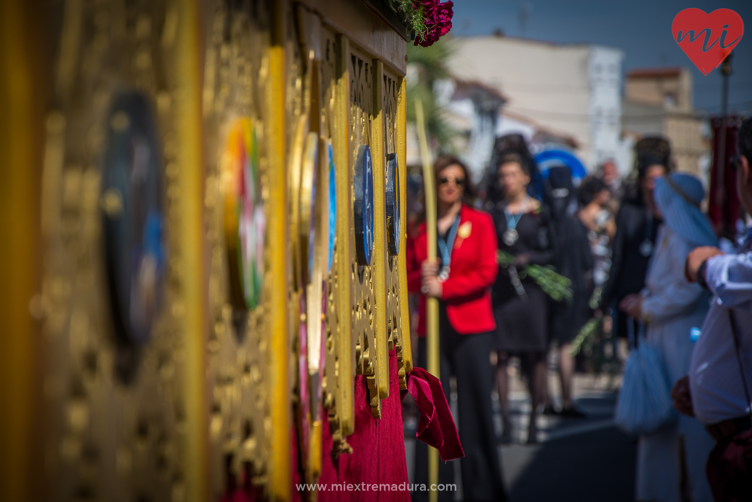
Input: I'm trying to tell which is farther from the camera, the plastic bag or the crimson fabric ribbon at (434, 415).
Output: the plastic bag
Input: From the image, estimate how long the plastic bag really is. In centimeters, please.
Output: 47 centimeters
